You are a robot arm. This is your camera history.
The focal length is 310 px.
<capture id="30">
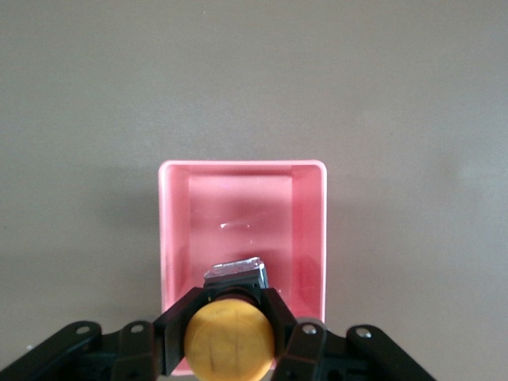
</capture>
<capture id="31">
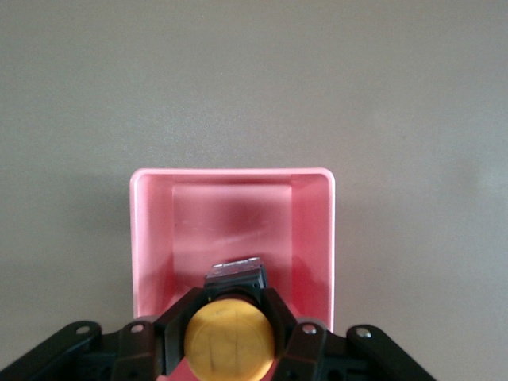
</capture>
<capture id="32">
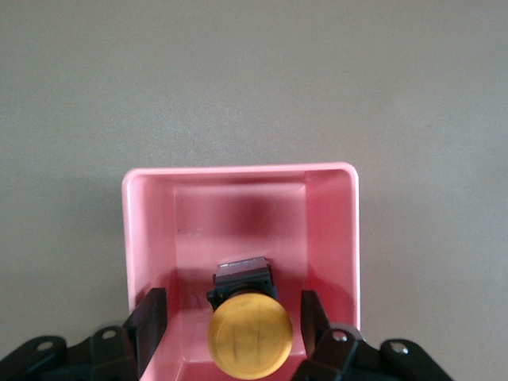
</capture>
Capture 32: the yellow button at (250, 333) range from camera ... 0.13 m.
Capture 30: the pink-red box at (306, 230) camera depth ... 0.24 m.
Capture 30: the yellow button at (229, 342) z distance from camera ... 0.12 m.
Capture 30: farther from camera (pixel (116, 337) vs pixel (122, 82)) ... Pixel (122, 82).
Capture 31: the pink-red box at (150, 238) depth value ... 0.18 m.
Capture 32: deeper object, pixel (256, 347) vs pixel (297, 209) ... Pixel (297, 209).
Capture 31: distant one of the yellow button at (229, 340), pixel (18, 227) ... Pixel (18, 227).
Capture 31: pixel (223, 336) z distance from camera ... 0.12 m.
